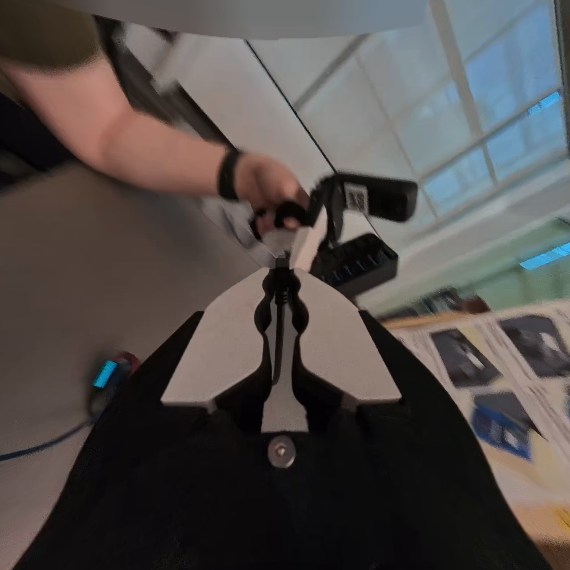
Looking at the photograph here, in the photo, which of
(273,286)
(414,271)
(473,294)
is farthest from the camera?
(473,294)

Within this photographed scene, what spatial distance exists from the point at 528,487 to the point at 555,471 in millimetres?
39

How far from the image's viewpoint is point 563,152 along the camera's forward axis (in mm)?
2607

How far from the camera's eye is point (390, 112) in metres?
2.457

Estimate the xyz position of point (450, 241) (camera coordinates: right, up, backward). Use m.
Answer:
(2.218, 0.584, -3.211)

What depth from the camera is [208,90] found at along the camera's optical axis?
91.84 inches

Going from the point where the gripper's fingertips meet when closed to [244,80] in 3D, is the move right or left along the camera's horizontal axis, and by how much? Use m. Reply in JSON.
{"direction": "left", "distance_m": 0.388}

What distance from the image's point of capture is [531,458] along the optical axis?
32.3cm

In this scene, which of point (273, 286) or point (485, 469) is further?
point (273, 286)

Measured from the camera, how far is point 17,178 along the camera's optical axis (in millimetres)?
400

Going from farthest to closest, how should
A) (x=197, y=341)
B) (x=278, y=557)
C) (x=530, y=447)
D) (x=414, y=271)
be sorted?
(x=414, y=271) > (x=530, y=447) > (x=197, y=341) > (x=278, y=557)

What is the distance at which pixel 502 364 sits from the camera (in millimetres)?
413

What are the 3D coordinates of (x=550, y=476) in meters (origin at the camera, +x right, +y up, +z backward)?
(0.339, -0.243, -0.305)

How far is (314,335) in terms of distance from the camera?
0.275 feet

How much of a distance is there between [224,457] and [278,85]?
9.929 ft

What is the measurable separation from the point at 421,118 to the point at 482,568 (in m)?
3.319

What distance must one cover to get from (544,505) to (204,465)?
0.473 m

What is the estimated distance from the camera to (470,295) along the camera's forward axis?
393.6 cm

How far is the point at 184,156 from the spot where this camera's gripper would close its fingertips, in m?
0.273

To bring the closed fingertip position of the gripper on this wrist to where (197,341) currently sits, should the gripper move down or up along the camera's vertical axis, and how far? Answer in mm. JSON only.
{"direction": "down", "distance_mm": 27}

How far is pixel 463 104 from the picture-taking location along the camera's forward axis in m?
2.387

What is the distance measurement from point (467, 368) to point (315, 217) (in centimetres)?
42.2

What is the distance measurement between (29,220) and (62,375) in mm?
179

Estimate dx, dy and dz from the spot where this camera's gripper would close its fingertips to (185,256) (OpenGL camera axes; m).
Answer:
(-0.172, 0.042, -0.273)

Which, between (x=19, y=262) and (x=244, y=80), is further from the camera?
(x=244, y=80)

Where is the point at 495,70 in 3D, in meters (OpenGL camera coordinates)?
(1.942, 1.986, -2.211)

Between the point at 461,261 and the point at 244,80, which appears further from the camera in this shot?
the point at 461,261
